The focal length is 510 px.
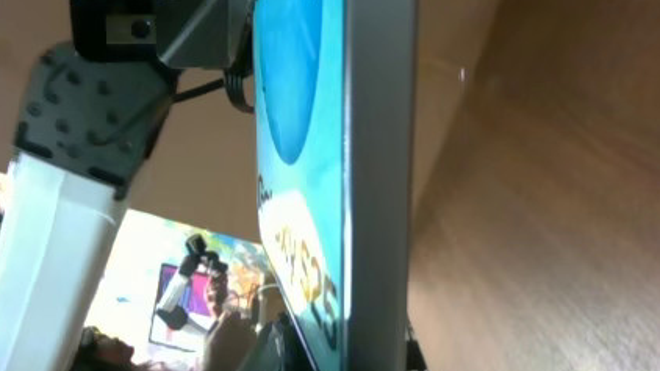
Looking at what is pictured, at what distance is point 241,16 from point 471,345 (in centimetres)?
61.5

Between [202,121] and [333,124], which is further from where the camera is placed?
[202,121]

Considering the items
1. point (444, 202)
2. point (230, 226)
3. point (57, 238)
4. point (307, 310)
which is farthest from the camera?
point (230, 226)

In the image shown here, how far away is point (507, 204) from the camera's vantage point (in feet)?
2.097

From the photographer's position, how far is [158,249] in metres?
2.300

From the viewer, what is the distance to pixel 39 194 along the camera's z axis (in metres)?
0.241

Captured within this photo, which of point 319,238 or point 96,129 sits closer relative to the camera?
point 319,238

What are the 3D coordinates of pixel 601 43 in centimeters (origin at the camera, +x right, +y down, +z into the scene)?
(28.4, -15.0, 53.9)

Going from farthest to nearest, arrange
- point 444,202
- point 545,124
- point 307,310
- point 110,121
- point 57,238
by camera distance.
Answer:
point 444,202
point 545,124
point 57,238
point 110,121
point 307,310

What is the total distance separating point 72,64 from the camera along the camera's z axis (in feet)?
0.710

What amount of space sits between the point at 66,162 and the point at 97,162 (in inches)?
0.58

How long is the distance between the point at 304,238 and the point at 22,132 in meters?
0.210

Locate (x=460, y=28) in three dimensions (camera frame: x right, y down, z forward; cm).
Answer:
(20.3, -24.5, 79.4)

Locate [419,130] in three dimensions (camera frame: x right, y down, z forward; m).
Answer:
(0.149, -0.093, 0.858)

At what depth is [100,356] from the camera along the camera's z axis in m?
0.376

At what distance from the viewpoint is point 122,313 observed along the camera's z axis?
93.37 inches

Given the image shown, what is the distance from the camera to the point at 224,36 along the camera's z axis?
0.390 ft

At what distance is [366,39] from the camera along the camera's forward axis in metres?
0.049

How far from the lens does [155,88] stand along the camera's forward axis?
230 mm

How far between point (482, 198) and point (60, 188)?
0.571 m

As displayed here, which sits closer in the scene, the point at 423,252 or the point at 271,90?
the point at 271,90

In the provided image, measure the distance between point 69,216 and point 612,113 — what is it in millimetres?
483

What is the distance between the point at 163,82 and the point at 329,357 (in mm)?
198
